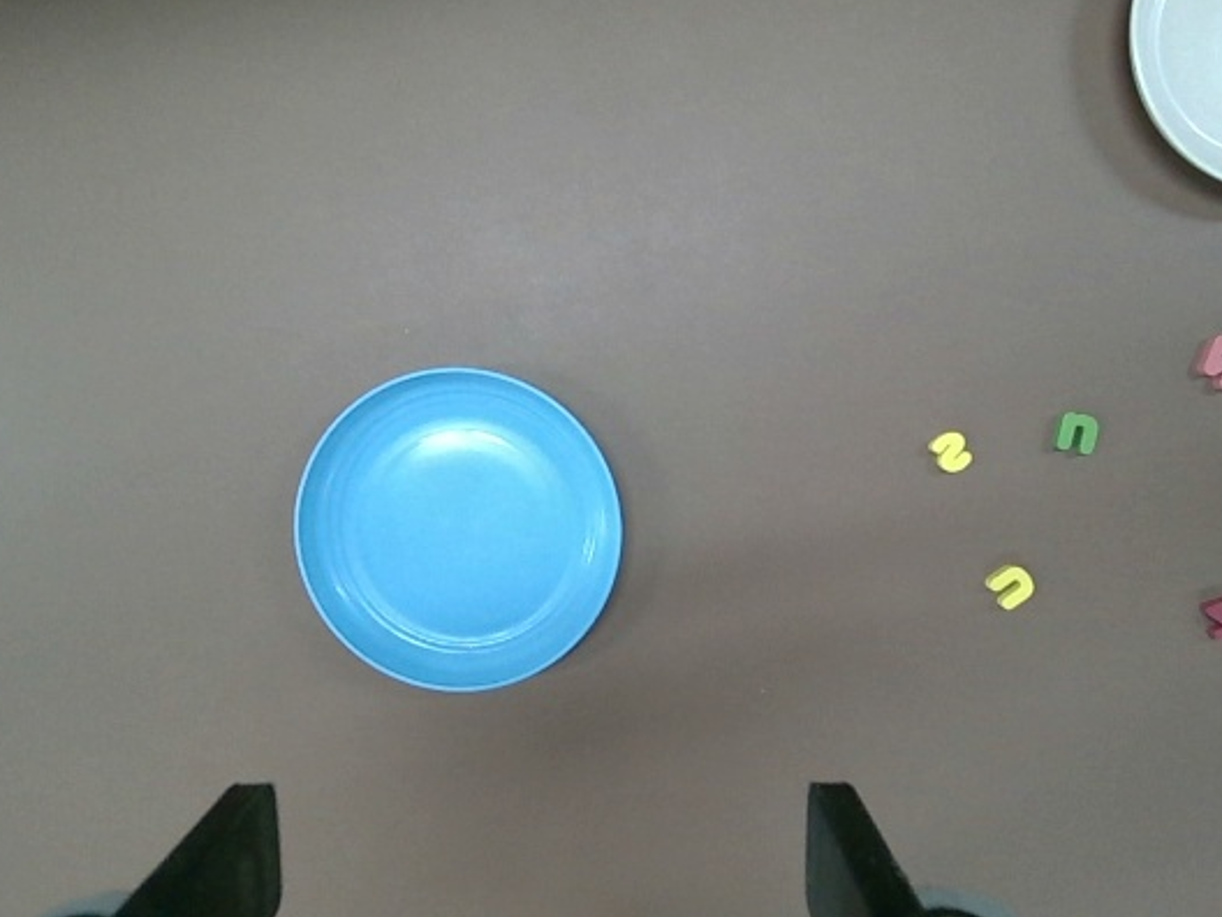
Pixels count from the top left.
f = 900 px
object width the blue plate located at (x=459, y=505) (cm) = 19.8
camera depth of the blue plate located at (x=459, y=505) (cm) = 56.0
